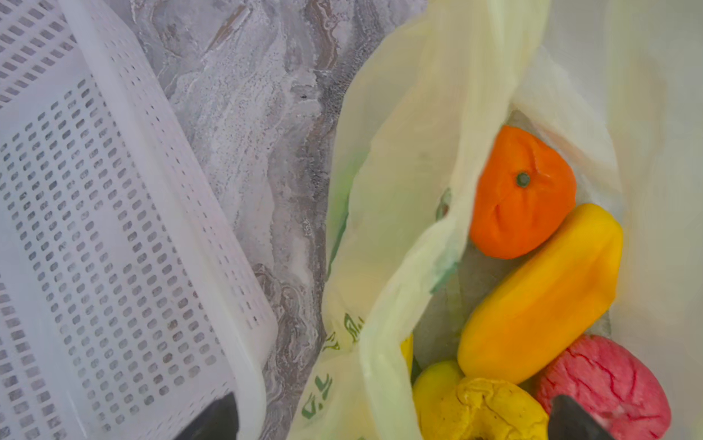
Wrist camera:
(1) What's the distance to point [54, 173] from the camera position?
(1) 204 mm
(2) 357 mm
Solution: (2)
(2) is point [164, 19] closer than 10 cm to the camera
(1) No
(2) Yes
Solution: (1)
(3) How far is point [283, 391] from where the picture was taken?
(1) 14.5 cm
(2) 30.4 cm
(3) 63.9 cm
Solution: (2)
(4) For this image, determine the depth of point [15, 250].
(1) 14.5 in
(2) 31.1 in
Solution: (1)
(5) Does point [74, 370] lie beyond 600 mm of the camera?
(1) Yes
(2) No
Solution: (2)
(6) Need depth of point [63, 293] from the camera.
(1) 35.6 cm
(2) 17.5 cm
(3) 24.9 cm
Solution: (1)
